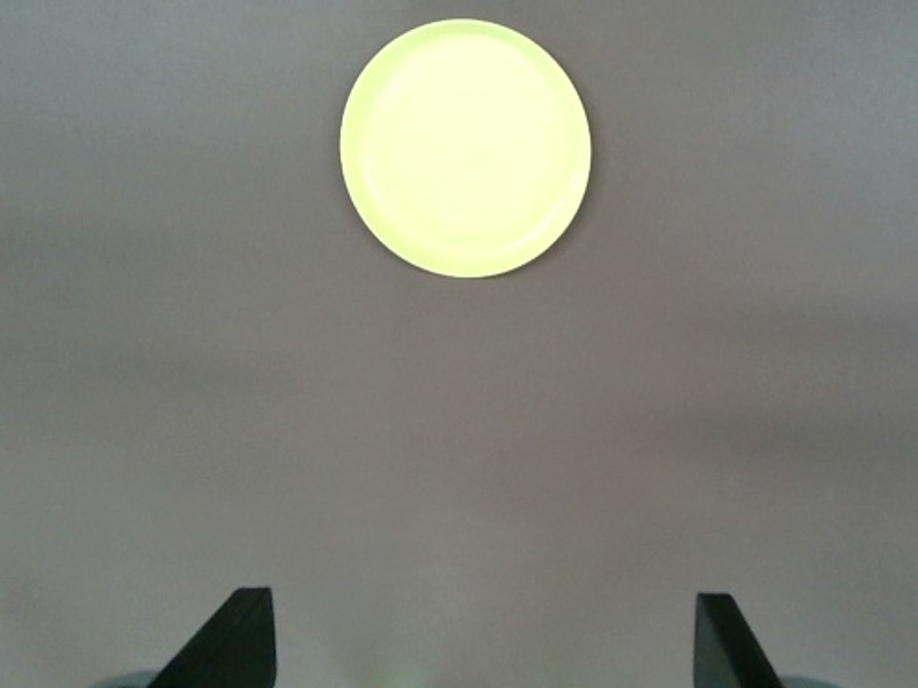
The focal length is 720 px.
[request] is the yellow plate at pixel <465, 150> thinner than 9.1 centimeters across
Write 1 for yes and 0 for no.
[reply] 0
